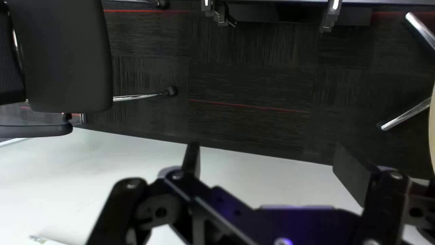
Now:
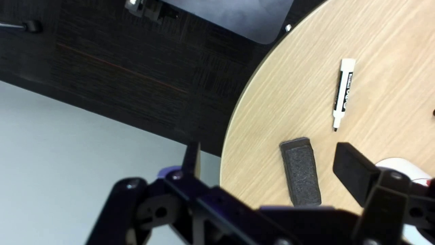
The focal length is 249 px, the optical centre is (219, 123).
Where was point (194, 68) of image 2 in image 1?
[312, 87]
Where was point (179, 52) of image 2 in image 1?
[294, 77]
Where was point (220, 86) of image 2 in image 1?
[344, 97]
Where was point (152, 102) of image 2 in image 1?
[277, 130]
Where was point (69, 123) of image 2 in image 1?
[216, 161]
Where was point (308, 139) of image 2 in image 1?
out of view
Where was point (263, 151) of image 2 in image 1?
out of view
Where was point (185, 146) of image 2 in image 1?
[322, 165]
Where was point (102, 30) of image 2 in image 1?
[223, 78]
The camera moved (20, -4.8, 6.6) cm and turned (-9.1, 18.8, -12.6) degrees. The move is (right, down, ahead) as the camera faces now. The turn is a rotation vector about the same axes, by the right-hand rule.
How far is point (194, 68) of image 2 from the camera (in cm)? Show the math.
Same point in image 1: (312, 87)
Lens distortion: small
With the camera's turn undone = (312, 87) rotated by (9.1, -18.8, 12.6) degrees = (238, 61)
Parallax in x = 238 - 194 = 44 px
Pixels from centre = 238 - 219 = 19 px
Depth = (focal length * move right - pixels from centre * move ahead) / parallax = (249 * 20 - 19 * 6.6) / 44 = (4980 - 125.4) / 44 = 4854.6 / 44 = 110.3 cm
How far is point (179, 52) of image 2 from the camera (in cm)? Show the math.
Same point in image 1: (294, 77)
Lens distortion: small
With the camera's turn undone = (294, 77) rotated by (9.1, -18.8, 12.6) degrees = (224, 47)
Parallax in x = 224 - 179 = 45 px
Pixels from centre = 224 - 219 = 5 px
Depth = (focal length * move right - pixels from centre * move ahead) / parallax = (249 * 20 - 5 * 6.6) / 45 = (4980 - 33) / 45 = 4947 / 45 = 109.9 cm
